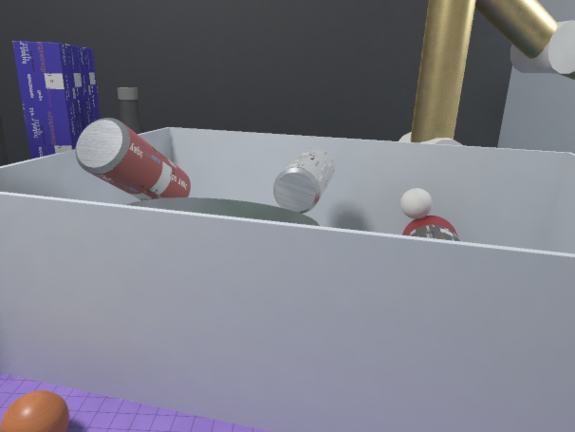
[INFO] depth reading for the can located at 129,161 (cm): 37.5
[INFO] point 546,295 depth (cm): 25.0
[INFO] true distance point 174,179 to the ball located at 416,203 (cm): 31.7
